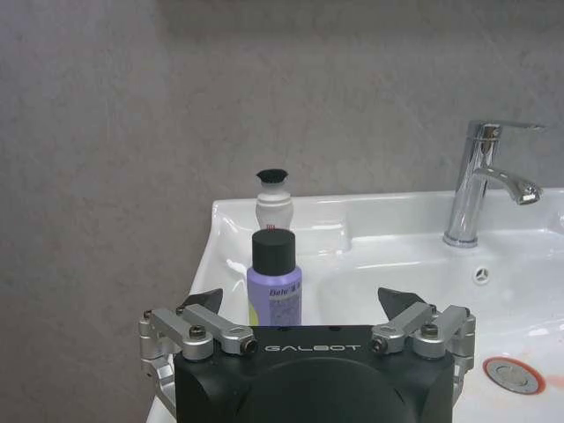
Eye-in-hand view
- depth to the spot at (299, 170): 569 mm.
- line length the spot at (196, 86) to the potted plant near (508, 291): Not in this picture.
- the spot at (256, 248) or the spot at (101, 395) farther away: The spot at (101, 395).
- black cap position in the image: (272, 176)
